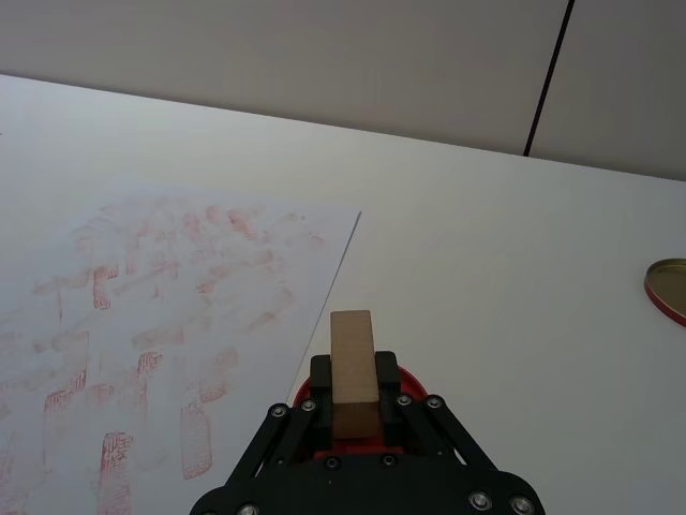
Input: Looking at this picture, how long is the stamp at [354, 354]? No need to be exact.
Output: 2 inches
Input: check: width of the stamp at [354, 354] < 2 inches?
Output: yes
